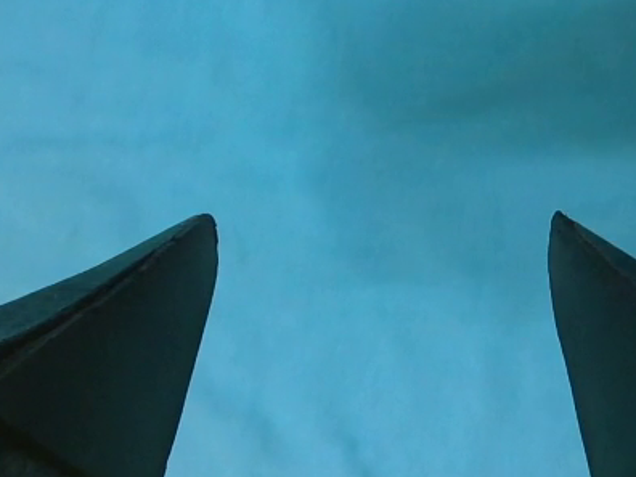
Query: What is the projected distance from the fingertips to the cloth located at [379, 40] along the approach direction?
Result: 2.3 inches
